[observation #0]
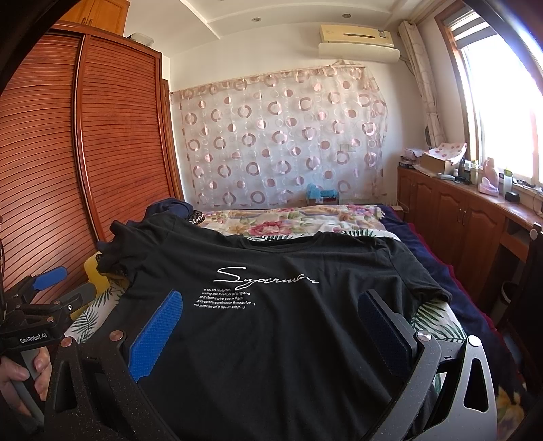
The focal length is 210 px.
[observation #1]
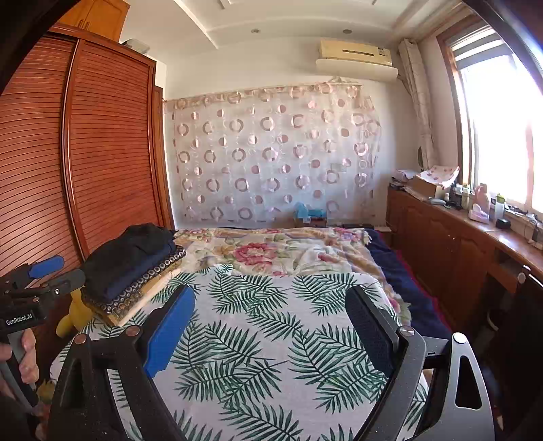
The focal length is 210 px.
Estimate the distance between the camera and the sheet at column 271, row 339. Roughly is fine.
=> Estimated at 0.35 m.
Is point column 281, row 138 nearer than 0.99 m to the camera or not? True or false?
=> false
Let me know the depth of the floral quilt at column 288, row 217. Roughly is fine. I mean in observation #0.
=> Depth: 1.39 m.
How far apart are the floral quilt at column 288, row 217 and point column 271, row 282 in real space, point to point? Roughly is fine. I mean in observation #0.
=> I'd say 1.06 m.
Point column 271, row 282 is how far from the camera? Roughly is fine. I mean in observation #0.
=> 0.36 m, roughly.
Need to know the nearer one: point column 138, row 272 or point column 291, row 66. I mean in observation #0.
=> Point column 138, row 272.
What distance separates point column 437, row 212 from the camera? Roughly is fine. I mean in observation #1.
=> The depth is 1.19 m.
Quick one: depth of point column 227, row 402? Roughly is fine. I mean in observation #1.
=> The depth is 0.23 m.
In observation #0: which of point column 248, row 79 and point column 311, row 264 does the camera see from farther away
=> Point column 248, row 79.
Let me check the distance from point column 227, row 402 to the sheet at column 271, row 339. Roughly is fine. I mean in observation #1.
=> Somewhere around 0.14 m.
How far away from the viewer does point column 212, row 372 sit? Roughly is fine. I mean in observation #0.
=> Roughly 0.20 m.
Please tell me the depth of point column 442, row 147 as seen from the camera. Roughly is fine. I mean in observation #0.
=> Roughly 1.34 m from the viewpoint.
